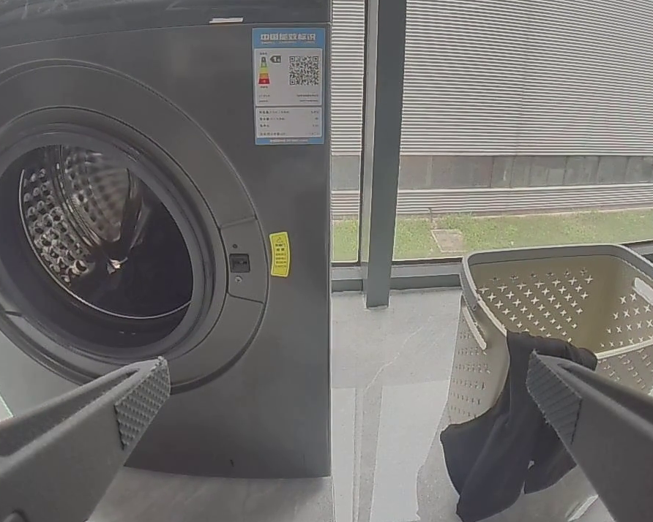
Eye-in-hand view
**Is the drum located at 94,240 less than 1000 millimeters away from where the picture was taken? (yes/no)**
Yes

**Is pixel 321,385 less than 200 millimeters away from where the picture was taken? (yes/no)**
No

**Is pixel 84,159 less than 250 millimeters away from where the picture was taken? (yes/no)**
No

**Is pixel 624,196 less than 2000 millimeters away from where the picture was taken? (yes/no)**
Yes

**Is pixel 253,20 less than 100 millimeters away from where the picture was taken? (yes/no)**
No

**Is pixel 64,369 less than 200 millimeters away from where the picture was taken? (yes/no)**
No

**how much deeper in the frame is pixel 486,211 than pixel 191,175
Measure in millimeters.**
~752 millimeters

